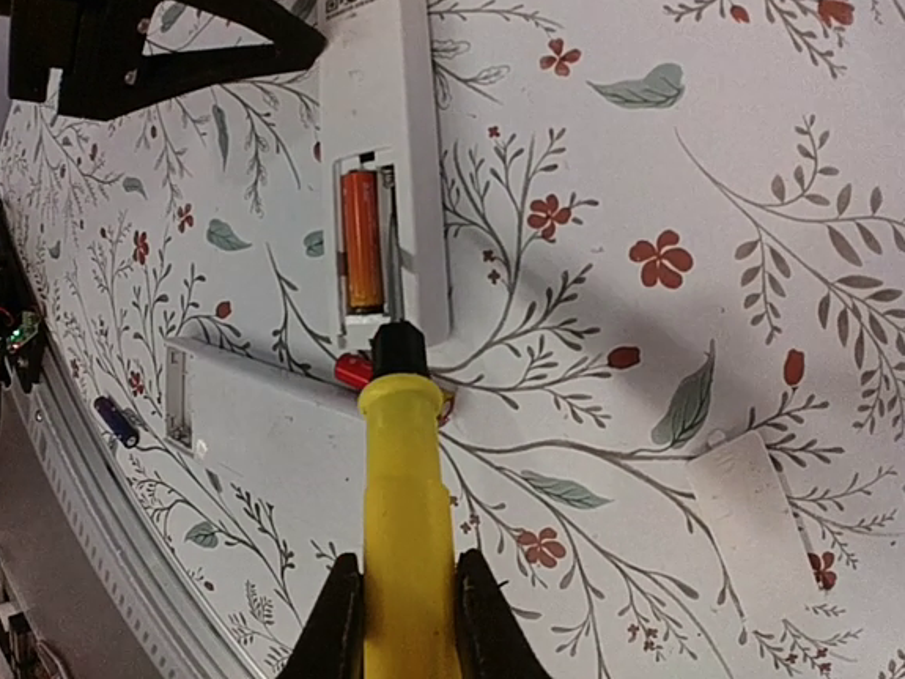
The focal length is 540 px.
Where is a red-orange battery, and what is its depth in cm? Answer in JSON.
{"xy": [361, 218], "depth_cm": 16.3}
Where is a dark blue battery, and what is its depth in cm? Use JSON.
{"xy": [106, 407], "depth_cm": 29.1}
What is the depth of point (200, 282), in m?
0.24
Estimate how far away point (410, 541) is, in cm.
8.7
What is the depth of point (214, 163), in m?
0.23
